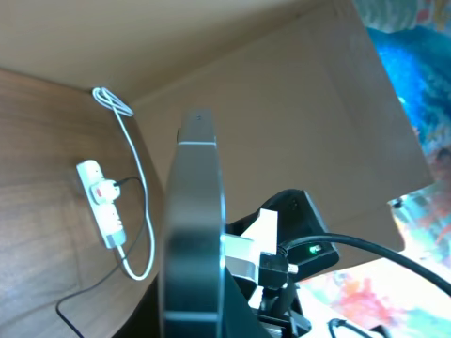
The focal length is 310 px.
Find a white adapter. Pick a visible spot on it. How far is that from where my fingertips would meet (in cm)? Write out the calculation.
Where the fingertips would meet: pixel (193, 277), depth ≈ 9.5 cm
White adapter: pixel (101, 189), depth ≈ 65.2 cm
Ahead = object depth - fingertip depth = 65.2 - 9.5 = 55.7 cm
Right of the fingertips ≈ -20.4 cm
Down from the fingertips ≈ 0.8 cm
Straight-line distance = √(ahead² + right² + down²) = √(55.7² + (-20.4)² + 0.8²) = 59.3 cm
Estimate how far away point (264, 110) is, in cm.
96.6
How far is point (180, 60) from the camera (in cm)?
90.8
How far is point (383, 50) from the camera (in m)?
2.05
